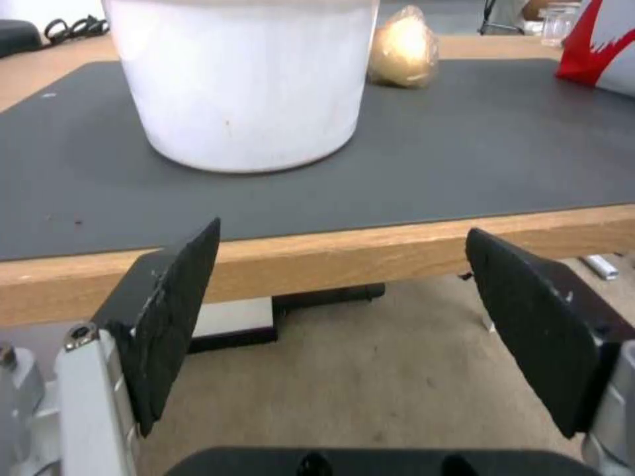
Prompt: I need to know if pixel <452, 86> is closer than 180mm to the camera. (Y/N)
Response: N

Prompt: Say which is more distant from the camera: pixel <88, 329> or pixel <235, 231>.
Response: Probably pixel <235, 231>.

Prompt: What depth would a depth sensor at the camera report for pixel <111, 185>?
Response: It's about 228mm away.

Prompt: Depth comparison between pixel <497, 20> and pixel <145, 49>: which is farther?
Response: Farther: pixel <497, 20>

Prompt: What distance is there between pixel <452, 86> and pixel <415, 232>?
Response: They're about 303mm apart.

